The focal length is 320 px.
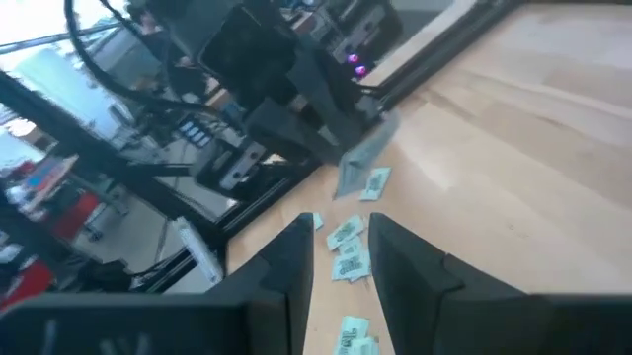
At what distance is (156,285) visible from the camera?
701mm

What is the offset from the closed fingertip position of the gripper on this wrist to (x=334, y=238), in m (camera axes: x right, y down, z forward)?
(0.019, 0.070, 0.368)

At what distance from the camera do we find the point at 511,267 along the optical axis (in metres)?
0.302

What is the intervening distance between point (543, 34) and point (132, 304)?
621mm

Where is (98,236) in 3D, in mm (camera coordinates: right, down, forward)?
(-2388, 648, 3555)

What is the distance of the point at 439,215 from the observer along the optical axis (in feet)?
1.281

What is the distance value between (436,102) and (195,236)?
489 mm

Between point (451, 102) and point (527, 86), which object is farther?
point (451, 102)

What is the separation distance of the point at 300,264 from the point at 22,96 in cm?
53.7

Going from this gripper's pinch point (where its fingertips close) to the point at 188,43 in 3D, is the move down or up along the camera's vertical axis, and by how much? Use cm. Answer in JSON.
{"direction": "up", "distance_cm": 10.2}

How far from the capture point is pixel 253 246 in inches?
23.79

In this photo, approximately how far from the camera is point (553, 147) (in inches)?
13.93

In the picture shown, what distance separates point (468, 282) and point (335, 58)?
18.5 cm

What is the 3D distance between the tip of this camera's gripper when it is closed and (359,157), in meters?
0.082

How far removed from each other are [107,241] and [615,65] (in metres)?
4.143

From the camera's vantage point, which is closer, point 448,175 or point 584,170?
point 584,170

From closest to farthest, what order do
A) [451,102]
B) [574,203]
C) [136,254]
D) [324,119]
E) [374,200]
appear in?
[324,119] < [574,203] < [374,200] < [451,102] < [136,254]

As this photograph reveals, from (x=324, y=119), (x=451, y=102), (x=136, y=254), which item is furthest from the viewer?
(x=136, y=254)

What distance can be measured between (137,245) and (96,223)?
108.0 centimetres

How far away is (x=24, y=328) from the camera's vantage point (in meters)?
0.037

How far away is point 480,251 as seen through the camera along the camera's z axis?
1.084 feet

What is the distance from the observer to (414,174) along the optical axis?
0.463 metres

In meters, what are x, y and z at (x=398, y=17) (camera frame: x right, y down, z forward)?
(0.060, -0.115, 0.231)

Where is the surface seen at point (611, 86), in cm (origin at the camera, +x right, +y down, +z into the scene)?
(33.2, -10.2, 35.8)

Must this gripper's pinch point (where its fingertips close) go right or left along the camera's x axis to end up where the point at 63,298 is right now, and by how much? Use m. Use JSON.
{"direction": "left", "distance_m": 0.039}

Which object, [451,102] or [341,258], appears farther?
[451,102]

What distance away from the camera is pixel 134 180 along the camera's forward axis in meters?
0.540
